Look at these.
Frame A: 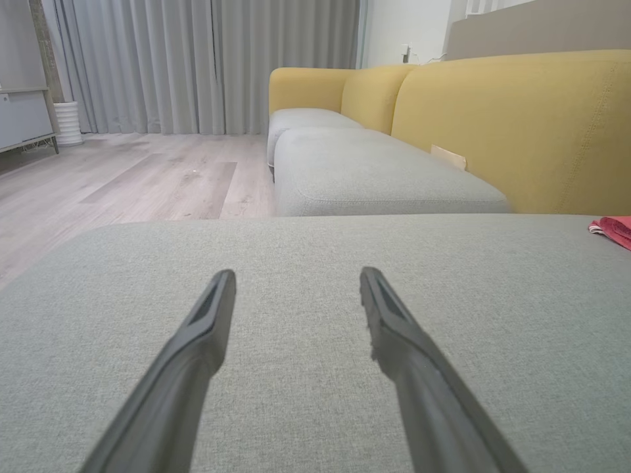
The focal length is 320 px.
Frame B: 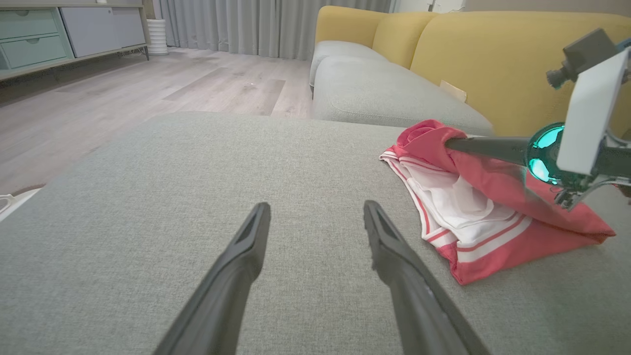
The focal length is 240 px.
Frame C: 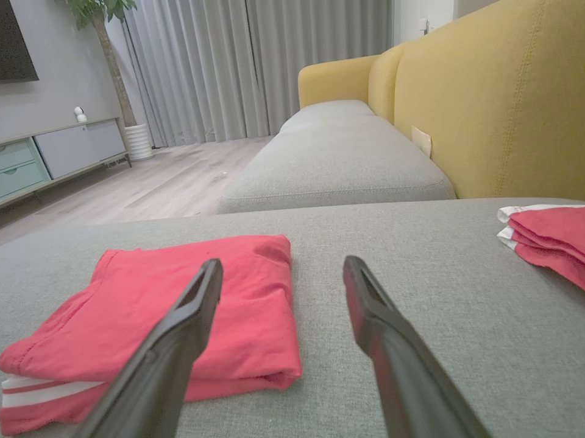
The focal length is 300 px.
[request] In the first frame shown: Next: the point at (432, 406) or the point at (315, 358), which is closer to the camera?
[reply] The point at (432, 406).
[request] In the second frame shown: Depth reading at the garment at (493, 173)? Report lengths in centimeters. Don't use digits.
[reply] Twenty-four centimetres.
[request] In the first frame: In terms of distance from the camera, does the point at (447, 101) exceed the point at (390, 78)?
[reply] No.
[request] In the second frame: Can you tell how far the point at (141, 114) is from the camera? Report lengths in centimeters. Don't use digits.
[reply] One hundred thirty-three centimetres.
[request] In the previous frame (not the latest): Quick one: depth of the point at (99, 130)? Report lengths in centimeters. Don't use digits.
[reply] One hundred fourteen centimetres.
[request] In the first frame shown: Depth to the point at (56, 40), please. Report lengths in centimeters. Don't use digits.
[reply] Three hundred four centimetres.
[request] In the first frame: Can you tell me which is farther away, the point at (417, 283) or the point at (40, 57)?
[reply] The point at (40, 57).
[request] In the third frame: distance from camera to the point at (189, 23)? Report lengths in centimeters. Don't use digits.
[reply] Three hundred fifty-one centimetres.
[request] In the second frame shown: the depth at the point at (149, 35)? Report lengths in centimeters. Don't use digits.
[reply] Two hundred fifty centimetres.
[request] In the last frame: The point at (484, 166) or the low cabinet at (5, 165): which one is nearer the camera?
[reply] The point at (484, 166).
